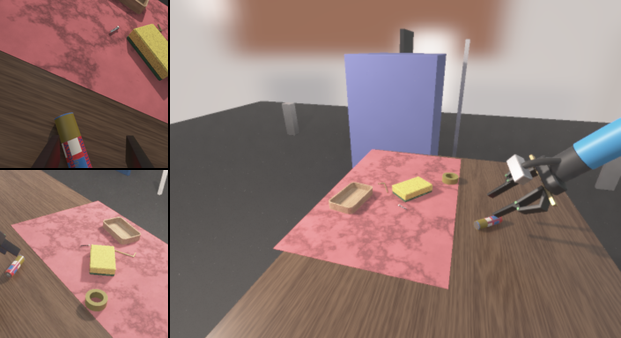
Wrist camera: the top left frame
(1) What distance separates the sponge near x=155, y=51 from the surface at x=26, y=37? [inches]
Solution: They're about 8.2 inches apart.
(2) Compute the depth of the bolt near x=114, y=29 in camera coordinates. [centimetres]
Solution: It's about 26.4 centimetres away.
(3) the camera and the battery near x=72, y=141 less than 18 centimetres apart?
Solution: Yes
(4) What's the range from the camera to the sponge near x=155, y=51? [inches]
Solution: 9.7 inches, roughly.
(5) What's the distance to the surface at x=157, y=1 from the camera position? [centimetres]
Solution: 40.3 centimetres or so.
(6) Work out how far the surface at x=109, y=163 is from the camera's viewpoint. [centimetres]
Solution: It's about 16.1 centimetres away.
